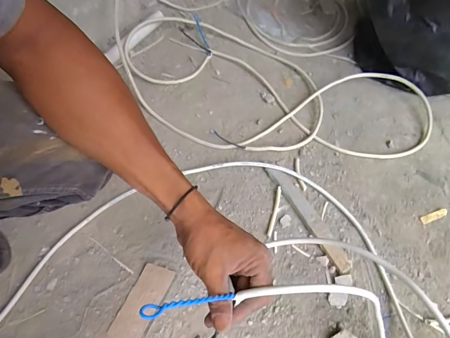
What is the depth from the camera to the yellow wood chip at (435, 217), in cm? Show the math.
Opposite edges: (420, 221), (447, 211)
True span parallel to the image plane ≈ 5.9 cm
Span in pixels = √((447 − 420)² + (221 − 211)²) = 29 px
Focal length ≈ 320 px
Depth = focal length × true span / span in pixels = 320 × 5.9 / 29 = 65.1 cm
